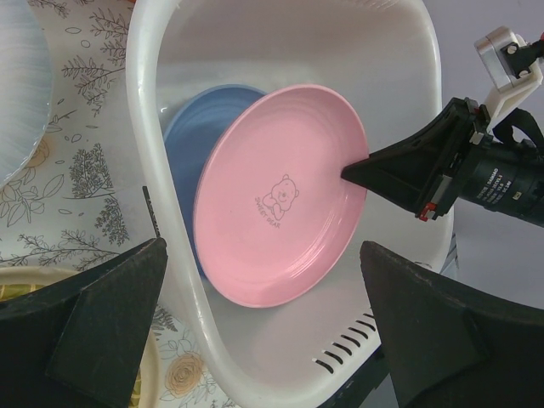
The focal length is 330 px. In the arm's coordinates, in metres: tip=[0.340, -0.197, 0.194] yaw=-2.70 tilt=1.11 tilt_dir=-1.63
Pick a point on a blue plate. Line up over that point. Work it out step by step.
Blue plate: pixel (197, 127)
Where the gripper would land: (119, 233)
Error right in the image ≈ 0.062 m
Error up in the image ≈ 0.097 m
Image right, in the arm's axes = (cos(yaw), sin(yaw)) = (cos(-2.70), sin(-2.70)) = (-0.904, -0.427)
Image up, in the arm's axes = (-sin(yaw), cos(yaw)) = (0.427, -0.904)
Move = error right × image right + error up × image up = 0.062 × (-0.904, -0.427) + 0.097 × (0.427, -0.904) = (-0.015, -0.114) m
New position = tip + move = (0.340, -0.197) + (-0.015, -0.114) = (0.325, -0.311) m
Distance to move = √((-0.015)² + (-0.114)²) = 0.115 m
Lined up to begin with (within 0.02 m)? 0.115 ≥ 0.02, so no
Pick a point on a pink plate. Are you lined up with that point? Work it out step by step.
Pink plate: pixel (276, 212)
Where the gripper would land: (119, 233)
Error right in the image ≈ 0.115 m
Error up in the image ≈ 0.018 m
Image right, in the arm's axes = (cos(yaw), sin(yaw)) = (cos(-2.70), sin(-2.70)) = (-0.904, -0.427)
Image up, in the arm's axes = (-sin(yaw), cos(yaw)) = (0.427, -0.904)
Move = error right × image right + error up × image up = 0.115 × (-0.904, -0.427) + 0.018 × (0.427, -0.904) = (-0.096, -0.065) m
New position = tip + move = (0.340, -0.197) + (-0.096, -0.065) = (0.244, -0.262) m
Distance to move = √((-0.096)² + (-0.065)²) = 0.116 m
Lined up (within 0.02 m)? 0.116 ≥ 0.02, so no
